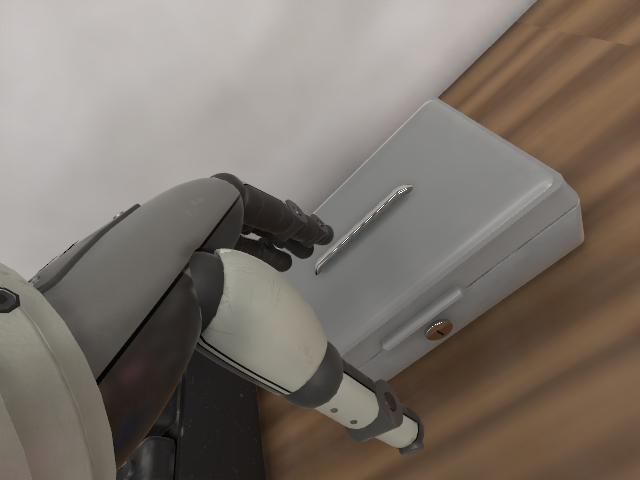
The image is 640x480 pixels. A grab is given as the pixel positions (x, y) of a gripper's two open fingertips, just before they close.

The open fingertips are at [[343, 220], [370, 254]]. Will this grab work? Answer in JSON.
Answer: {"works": true}

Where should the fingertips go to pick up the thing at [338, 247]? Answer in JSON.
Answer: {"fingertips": [[354, 221], [366, 242]]}

